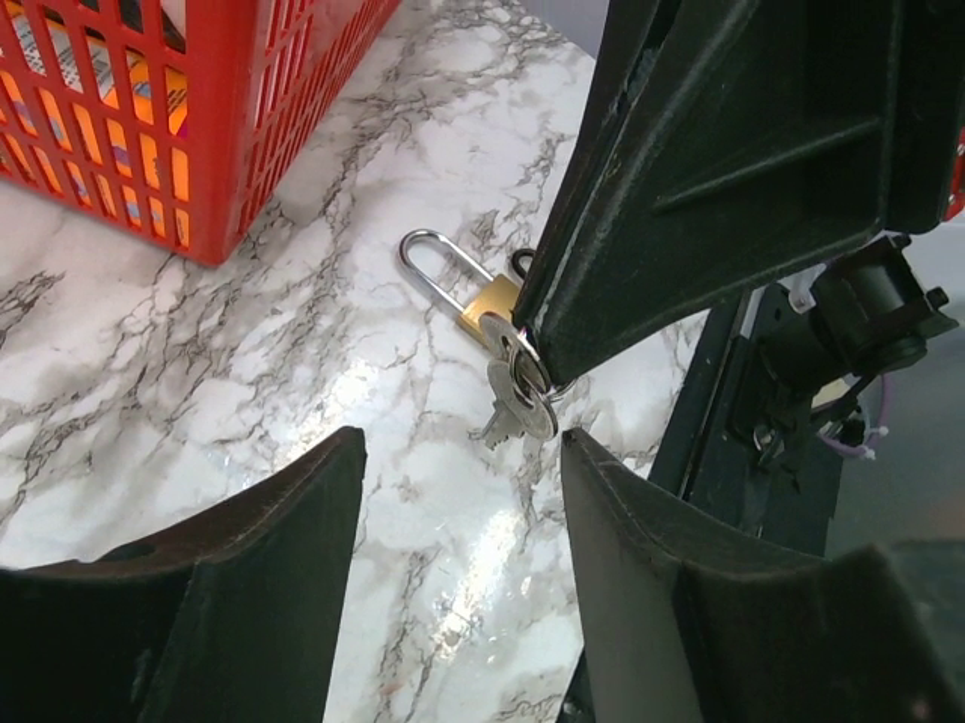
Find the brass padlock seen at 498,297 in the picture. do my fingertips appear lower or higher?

lower

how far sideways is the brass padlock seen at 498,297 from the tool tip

1.5 cm right

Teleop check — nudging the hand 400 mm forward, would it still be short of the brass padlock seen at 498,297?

no

